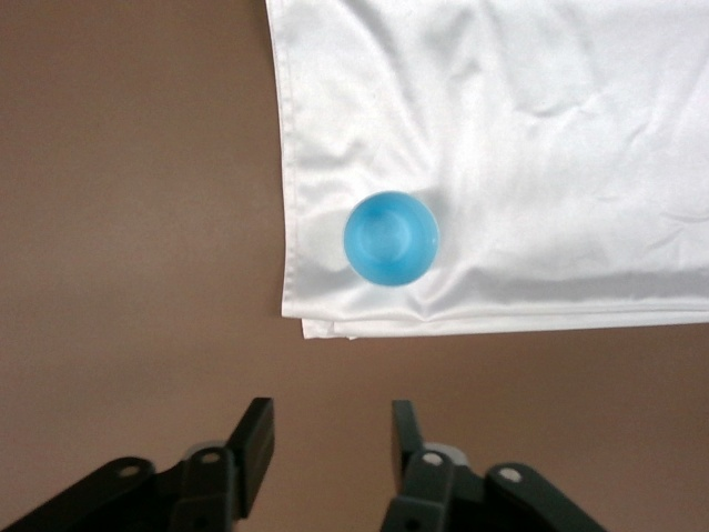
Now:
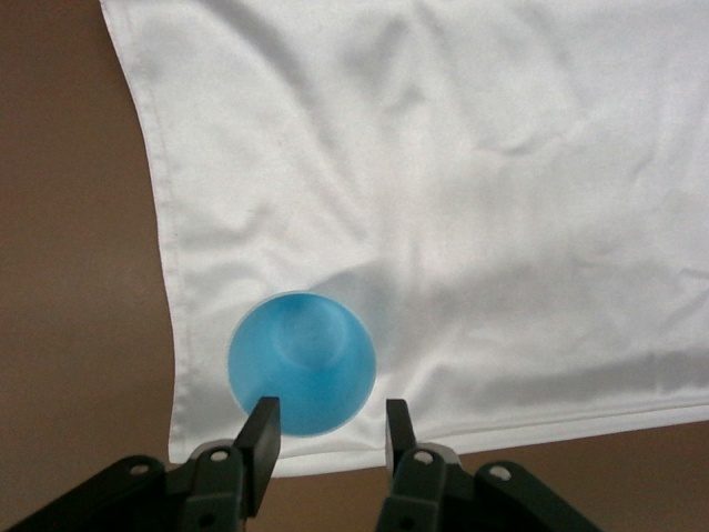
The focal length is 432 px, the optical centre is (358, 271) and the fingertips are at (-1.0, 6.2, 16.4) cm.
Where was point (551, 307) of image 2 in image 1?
[560, 232]
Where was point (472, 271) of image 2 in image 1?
[504, 200]
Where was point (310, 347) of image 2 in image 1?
[382, 246]
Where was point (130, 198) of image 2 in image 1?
[263, 129]
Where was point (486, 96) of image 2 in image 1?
[526, 70]
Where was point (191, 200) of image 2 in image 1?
[307, 133]
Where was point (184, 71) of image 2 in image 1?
[313, 38]
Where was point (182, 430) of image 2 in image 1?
[291, 294]
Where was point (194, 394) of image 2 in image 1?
[299, 271]
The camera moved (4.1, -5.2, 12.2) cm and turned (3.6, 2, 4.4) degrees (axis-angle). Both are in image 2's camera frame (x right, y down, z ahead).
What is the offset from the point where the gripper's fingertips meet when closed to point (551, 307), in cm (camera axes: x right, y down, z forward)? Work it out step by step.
Same point in image 1: (560, 232)
Lens distortion: small
Corrected for the turn = (560, 232) rotated by (-3.6, -2, -4.4) degrees = (539, 245)
Parallax in y = 245 - 307 = -62 px
Pixels from centre = 245 - 271 = -26 px
Depth = (focal length * move down - pixels from centre * move ahead) / parallax = (432 * (-5.2) - (-26) * 12.2) / (-62) = (-2246.4 - (-317.2)) / (-62) = -1929.2 / (-62) = 31.1 cm
Right of the camera = (x - centre x) * depth / focal length = (551 - 358) * 31.1 / 432 = 13.9 cm
Down from the camera = (y - centre y) * depth / focal length = (307 - 271) * 31.1 / 432 = 2.6 cm
From the fingertips = (right, down, depth) - fingertips = (13.9, 2.6, 31.1) - (-1.0, 6.2, 16.4) = (14.9, -3.6, 14.7) cm
Is that point where the fingertips would close? no
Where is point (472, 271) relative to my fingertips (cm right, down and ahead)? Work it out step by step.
Same point in image 1: (504, 200)
Lens distortion: small
Corrected for the turn = (504, 200) rotated by (-3.6, -2, -4.4) degrees = (481, 218)
Parallax in y = 218 - 271 = -53 px
Pixels from centre = 218 - 271 = -53 px
Depth = (focal length * move down - pixels from centre * move ahead) / parallax = (432 * (-5.2) - (-53) * 12.2) / (-53) = (-2246.4 - (-646.6)) / (-53) = -1599.8 / (-53) = 30.2 cm
Right of the camera = (x - centre x) * depth / focal length = (472 - 358) * 30.2 / 432 = 8.0 cm
Down from the camera = (y - centre y) * depth / focal length = (271 - 271) * 30.2 / 432 = 0.0 cm
From the fingertips = (right, down, depth) - fingertips = (8.0, 0.0, 30.2) - (-1.0, 6.2, 16.4) = (9.0, -6.2, 13.8) cm
Is that point where the fingertips would close? no
